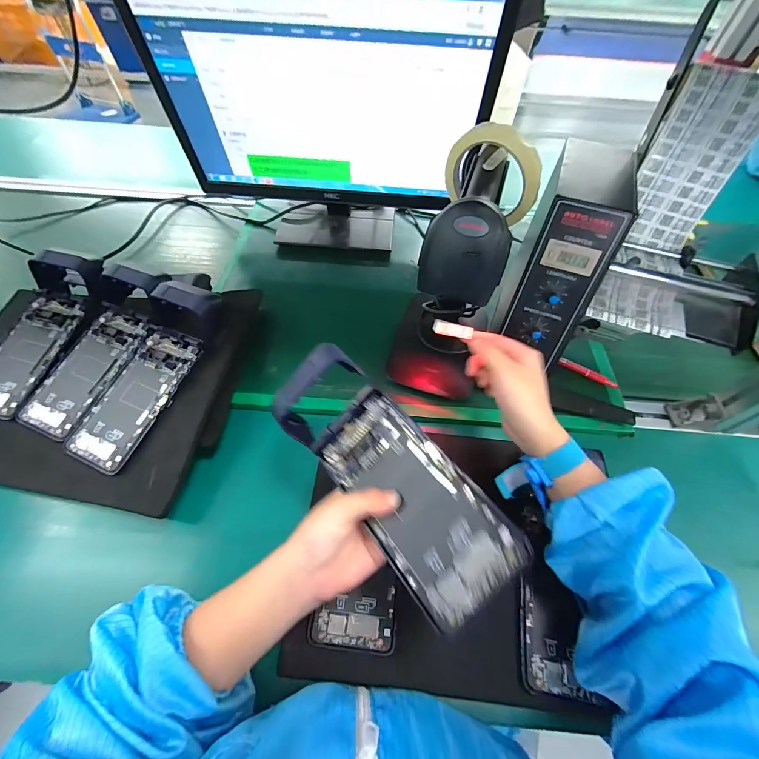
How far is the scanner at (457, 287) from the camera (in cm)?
38.2
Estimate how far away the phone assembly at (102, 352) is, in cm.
41.3
